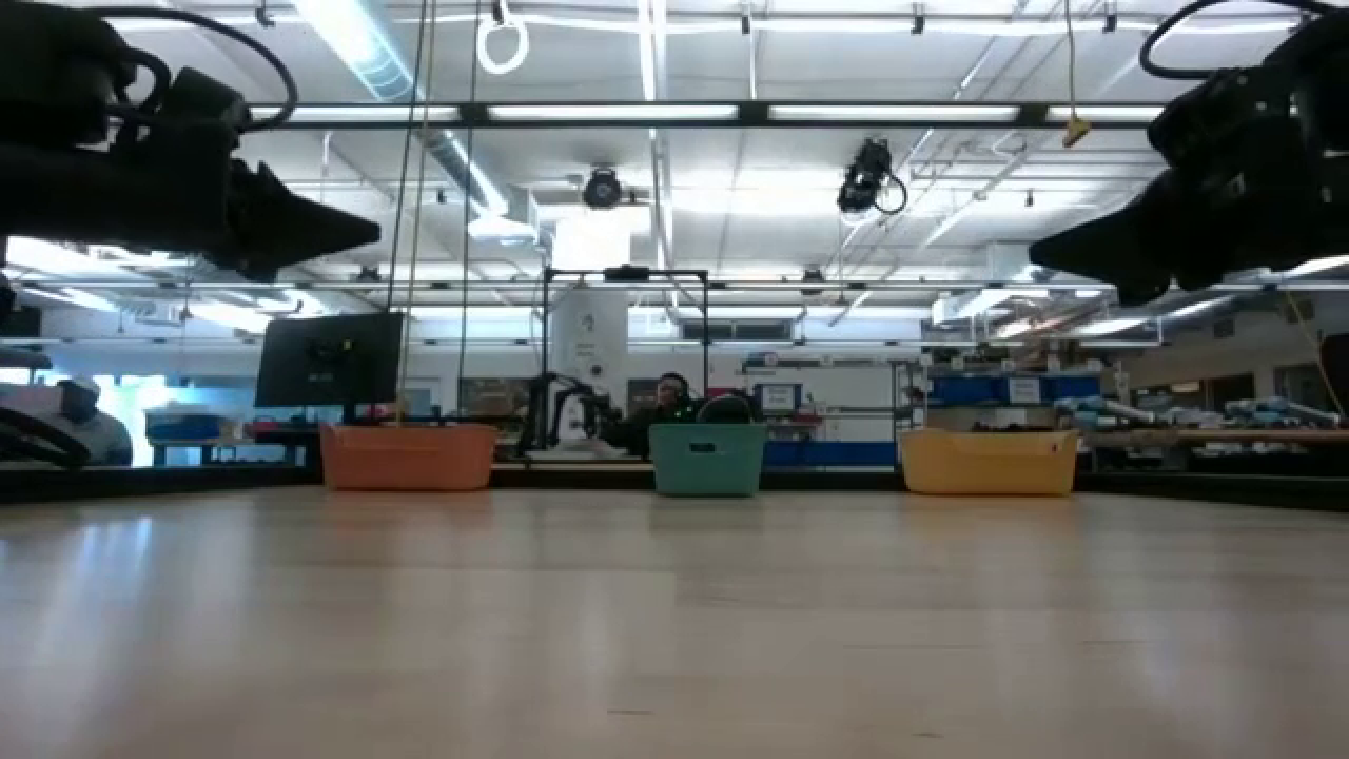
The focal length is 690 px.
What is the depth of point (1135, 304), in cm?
47.2
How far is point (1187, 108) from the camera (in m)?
0.394
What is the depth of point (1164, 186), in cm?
38.8
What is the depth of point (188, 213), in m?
0.357
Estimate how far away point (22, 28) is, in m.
0.390
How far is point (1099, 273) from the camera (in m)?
0.423
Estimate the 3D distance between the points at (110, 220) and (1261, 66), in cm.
65.0
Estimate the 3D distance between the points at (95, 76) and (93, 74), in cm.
0.1
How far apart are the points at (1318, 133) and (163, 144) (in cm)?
68.6
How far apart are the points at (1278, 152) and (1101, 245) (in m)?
0.095
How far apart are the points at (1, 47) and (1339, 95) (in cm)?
75.1
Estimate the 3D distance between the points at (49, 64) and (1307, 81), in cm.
72.3
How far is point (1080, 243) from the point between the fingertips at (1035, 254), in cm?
2.5
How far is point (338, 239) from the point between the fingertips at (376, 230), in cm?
2.7
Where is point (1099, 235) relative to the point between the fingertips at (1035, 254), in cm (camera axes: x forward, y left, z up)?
-2.1, -2.6, 0.7
